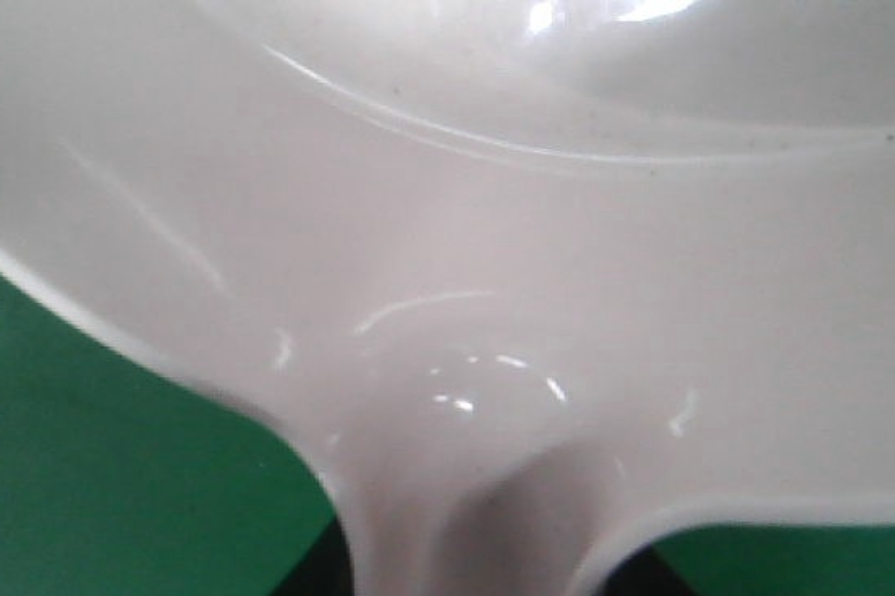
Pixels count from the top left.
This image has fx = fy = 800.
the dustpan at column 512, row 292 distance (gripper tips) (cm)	4.0
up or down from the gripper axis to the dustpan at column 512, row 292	up
